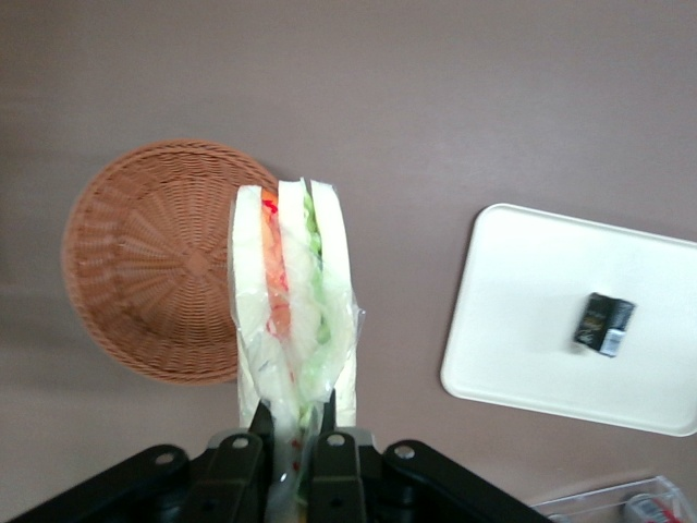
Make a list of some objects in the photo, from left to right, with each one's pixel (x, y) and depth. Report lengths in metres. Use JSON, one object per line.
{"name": "brown wicker basket", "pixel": [144, 255], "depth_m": 0.538}
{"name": "white tray", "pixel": [528, 276], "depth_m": 0.562}
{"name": "small black box", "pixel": [601, 328], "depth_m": 0.528}

